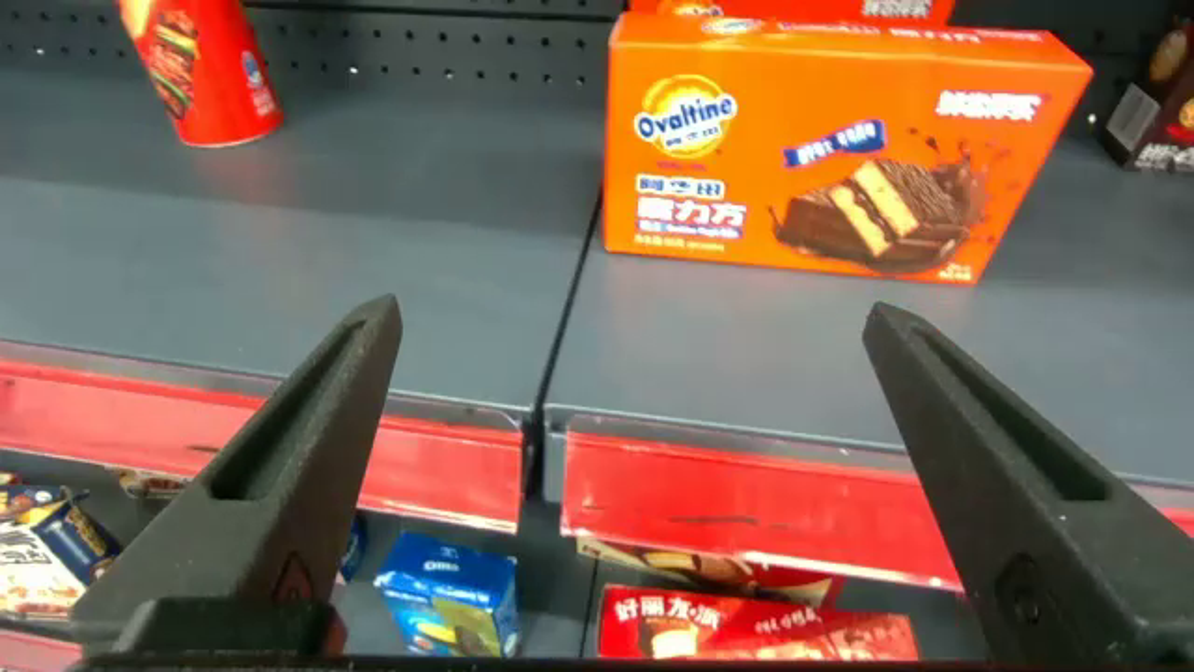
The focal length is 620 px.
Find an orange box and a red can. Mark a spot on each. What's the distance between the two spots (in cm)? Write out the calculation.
Orange box: pixel (827, 148), depth ~ 26.4 cm
Red can: pixel (193, 34), depth ~ 34.9 cm
Offset across the image ~ 33.6 cm
Depth offset = 34.9 - 26.4 = 8.5 cm
Straight-line distance = sqrt(offset across the image**2 + depth offset**2) = sqrt(33.6**2 + 8.5**2) = 34.7 cm
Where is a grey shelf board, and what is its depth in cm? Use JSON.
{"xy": [711, 346], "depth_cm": 26.2}
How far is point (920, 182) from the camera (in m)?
0.269
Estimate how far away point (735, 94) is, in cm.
25.3
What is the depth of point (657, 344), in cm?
26.3
